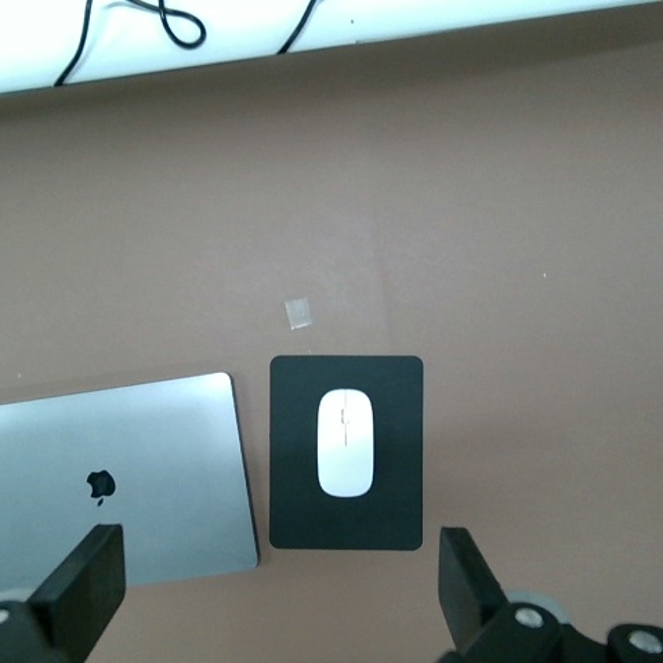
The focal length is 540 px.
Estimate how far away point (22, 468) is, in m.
0.57
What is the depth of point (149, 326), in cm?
58.4
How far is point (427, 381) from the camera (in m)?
0.57
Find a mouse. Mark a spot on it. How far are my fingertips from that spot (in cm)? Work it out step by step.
Where the fingertips would meet: pixel (282, 539), depth ≈ 16.4 cm
Mouse: pixel (344, 408), depth ≈ 57.2 cm
Forward = object depth - fingertip depth = 57.2 - 16.4 = 40.8 cm
Right of the fingertips ≈ 4.0 cm
Down from the fingertips ≈ 1.3 cm
Total distance = √(forward² + right² + down²) = √(40.8² + 4.0² + 1.3²) = 41.0 cm
